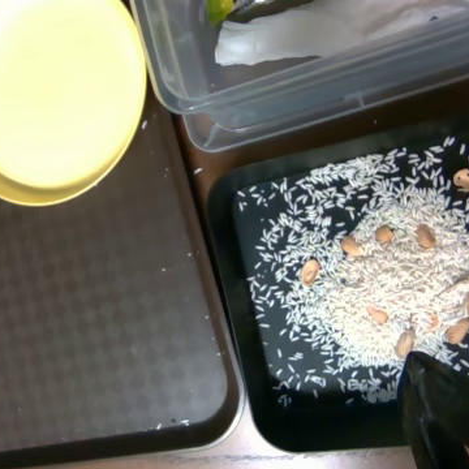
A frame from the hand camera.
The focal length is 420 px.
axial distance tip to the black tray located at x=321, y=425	14 cm
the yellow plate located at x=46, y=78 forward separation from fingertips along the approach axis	30 cm
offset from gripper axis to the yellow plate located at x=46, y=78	12 cm left / 4 cm up
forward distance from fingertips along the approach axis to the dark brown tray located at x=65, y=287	23 cm
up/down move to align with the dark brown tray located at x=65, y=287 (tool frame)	12 cm down
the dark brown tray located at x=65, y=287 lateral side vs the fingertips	left
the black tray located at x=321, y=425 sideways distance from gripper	9 cm right
